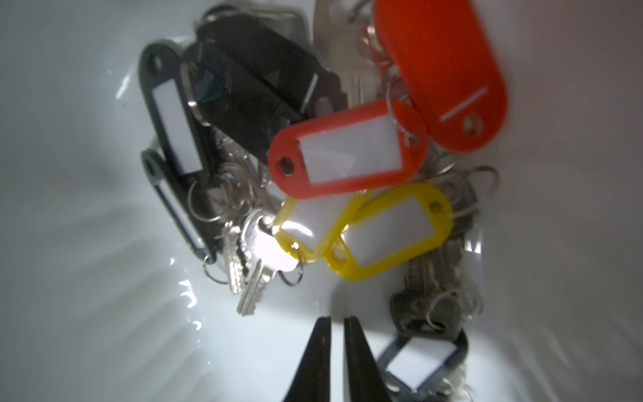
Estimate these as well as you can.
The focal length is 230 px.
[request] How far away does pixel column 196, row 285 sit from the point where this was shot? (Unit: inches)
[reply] 4.4
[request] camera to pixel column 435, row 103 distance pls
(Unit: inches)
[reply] 2.5
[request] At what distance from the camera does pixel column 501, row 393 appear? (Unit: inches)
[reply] 3.7
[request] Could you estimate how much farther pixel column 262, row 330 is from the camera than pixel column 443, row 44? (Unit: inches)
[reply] 2.2
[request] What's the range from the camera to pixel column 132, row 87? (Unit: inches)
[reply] 3.1
